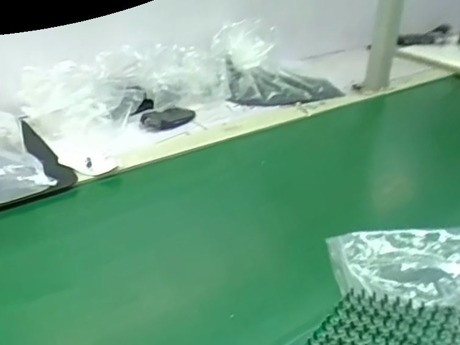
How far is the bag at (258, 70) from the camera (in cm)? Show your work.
Edges: (225, 26), (316, 101)
True size ≈ 26.0 cm
Apparent size = √((316 − 225)² + (101 − 26)²) = 118 px
Focal length ≈ 490 px
Depth = focal length × true size / apparent size = 490 × 26.0 / 118 = 108.0 cm
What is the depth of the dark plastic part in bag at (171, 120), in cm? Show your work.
Edges: (141, 124), (195, 113)
True size ≈ 10.5 cm
Apparent size = √((195 − 141)² + (124 − 113)²) = 55 px
Depth = focal length × true size / apparent size = 490 × 10.5 / 55 = 93.5 cm
